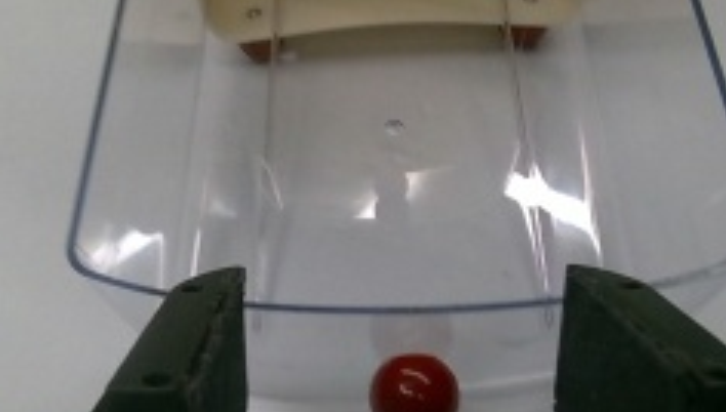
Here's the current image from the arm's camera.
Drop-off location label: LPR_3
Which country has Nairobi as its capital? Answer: Kenya.
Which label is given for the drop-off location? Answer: LPR_3
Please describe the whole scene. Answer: A clear plastic cover or container with a bluish edge fills most of the view, with bright reflections on it. A shiny red object sits at the bottom between two dark gripper fingers, and a cream-coloured part is visible at the top. The background is a plain pale surface.
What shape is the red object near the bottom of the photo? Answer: Round, like a ball.
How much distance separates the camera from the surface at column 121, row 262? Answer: about 19.3 cm
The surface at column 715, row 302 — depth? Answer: about 17.9 cm
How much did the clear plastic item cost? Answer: Can't tell from the photo.
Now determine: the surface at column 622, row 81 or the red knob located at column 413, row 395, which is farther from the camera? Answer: the surface at column 622, row 81
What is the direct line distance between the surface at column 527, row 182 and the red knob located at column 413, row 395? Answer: about 11.5 cm
